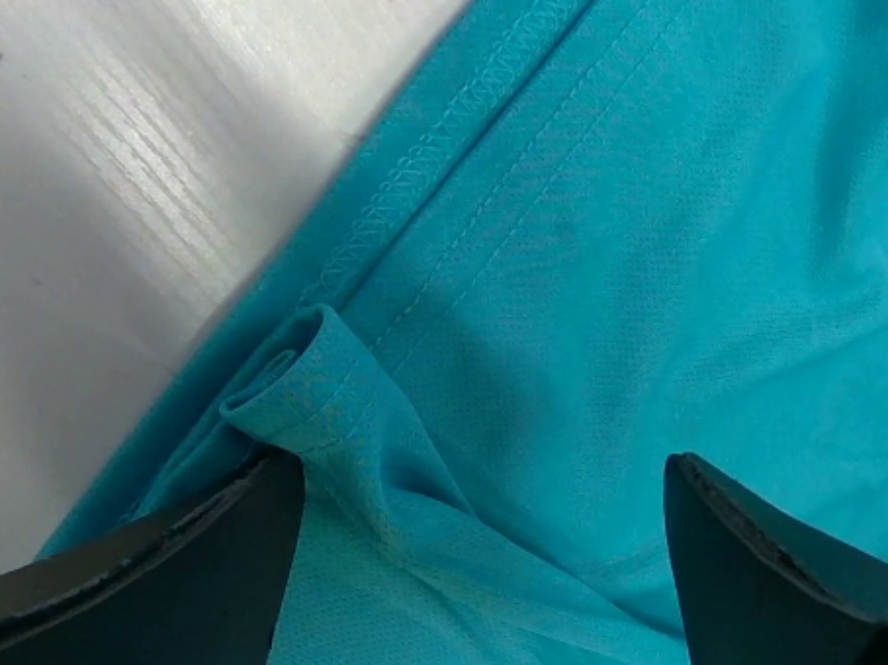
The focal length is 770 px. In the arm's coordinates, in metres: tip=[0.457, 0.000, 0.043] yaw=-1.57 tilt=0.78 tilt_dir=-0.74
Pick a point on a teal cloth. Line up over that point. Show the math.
Teal cloth: pixel (716, 192)
Where the gripper would land: (430, 425)
Error right in the picture ≈ 0.079 m
Error up in the picture ≈ 0.046 m
Picture right, in the arm's axes = (cos(yaw), sin(yaw)) = (cos(-1.57), sin(-1.57)) = (0.001, -1.000)
Picture up, in the arm's axes = (-sin(yaw), cos(yaw)) = (1.000, 0.001)
Move = error right × picture right + error up × picture up = 0.079 × (0.001, -1.000) + 0.046 × (1.000, 0.001) = (0.046, -0.079) m
Goal = tip + move = (0.457, 0.000) + (0.046, -0.079) = (0.503, -0.079) m
Length of the move = √(0.046² + (-0.079)²) = 0.091 m
Lined up before moving (within 0.02 m)? 0.091 ≥ 0.02, so no
